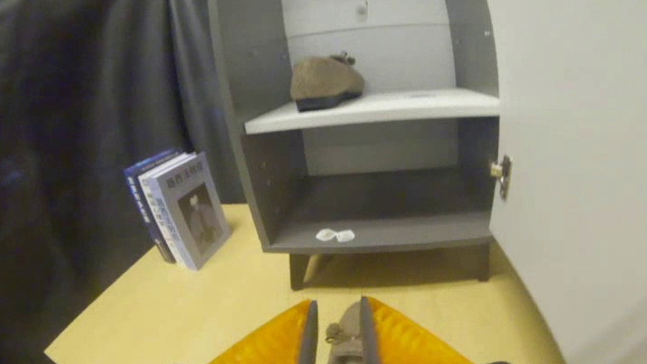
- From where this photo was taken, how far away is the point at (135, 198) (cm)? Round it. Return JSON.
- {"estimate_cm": 53}
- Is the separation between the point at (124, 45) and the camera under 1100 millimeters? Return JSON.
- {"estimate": true}
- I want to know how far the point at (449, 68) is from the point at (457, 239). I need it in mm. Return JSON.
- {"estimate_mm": 396}
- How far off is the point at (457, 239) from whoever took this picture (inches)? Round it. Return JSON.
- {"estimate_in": 15}
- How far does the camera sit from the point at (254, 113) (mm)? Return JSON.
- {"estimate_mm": 403}
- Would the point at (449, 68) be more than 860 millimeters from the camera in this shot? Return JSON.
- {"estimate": false}
